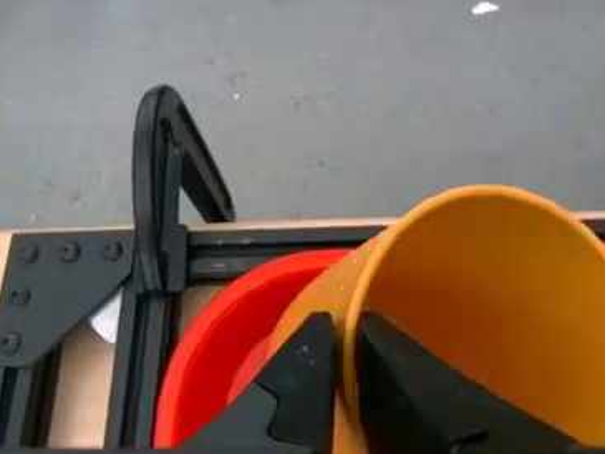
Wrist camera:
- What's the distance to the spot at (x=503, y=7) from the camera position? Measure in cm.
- 129.0 cm or so.
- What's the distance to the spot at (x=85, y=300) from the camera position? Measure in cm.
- 21.9 cm or so.
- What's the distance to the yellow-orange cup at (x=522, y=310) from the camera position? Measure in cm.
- 13.8 cm or so.
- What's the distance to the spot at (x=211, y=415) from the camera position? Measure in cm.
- 20.7 cm or so.
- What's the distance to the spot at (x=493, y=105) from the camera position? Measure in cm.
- 119.1 cm or so.
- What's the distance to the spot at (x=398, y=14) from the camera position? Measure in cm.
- 132.3 cm or so.
